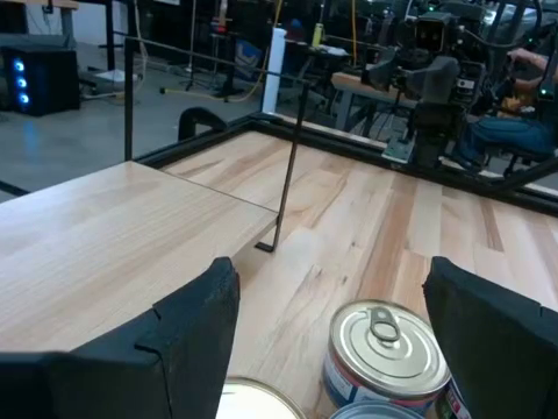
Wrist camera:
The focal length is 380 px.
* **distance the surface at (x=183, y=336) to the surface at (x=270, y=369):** 23 cm
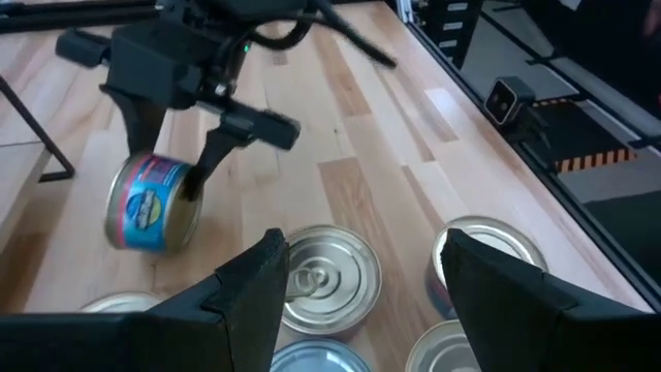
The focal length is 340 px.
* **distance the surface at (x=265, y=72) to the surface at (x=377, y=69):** 17 cm
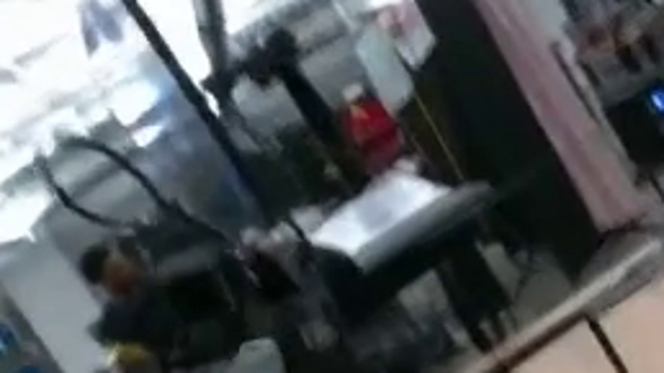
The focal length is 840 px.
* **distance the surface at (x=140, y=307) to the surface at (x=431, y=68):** 333 cm
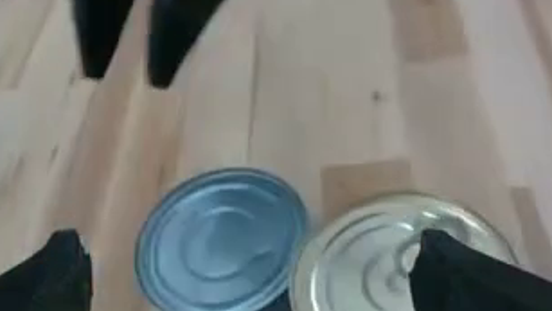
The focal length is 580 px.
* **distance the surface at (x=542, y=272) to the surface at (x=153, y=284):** 17 cm
